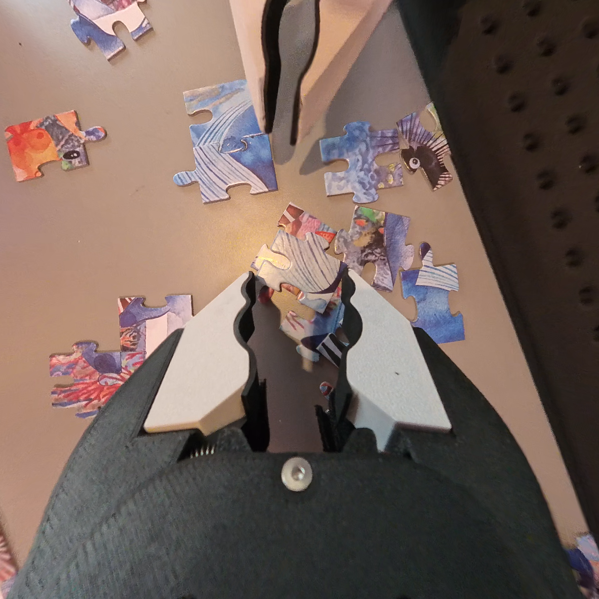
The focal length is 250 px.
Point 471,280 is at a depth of 6.0 in.
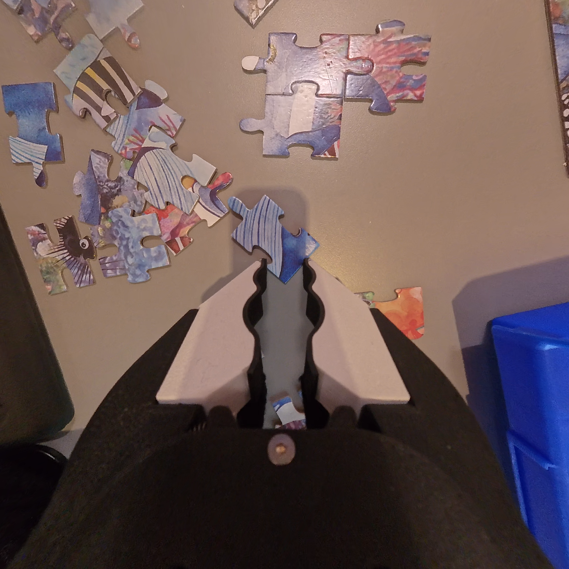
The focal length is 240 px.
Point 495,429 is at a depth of 6.3 in.
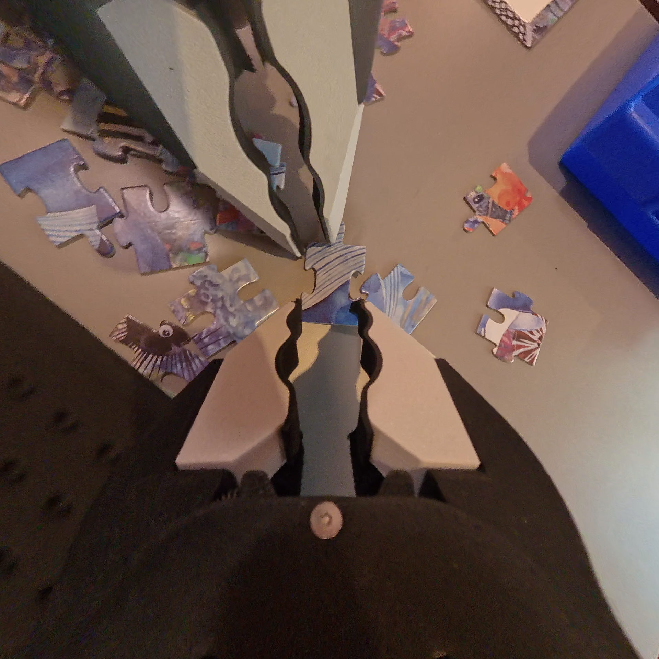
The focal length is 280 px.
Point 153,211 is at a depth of 5.7 in.
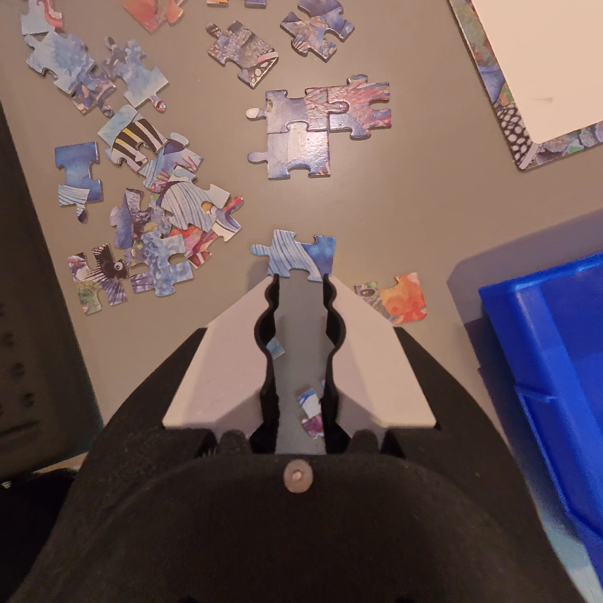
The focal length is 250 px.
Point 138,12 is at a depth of 7.9 in.
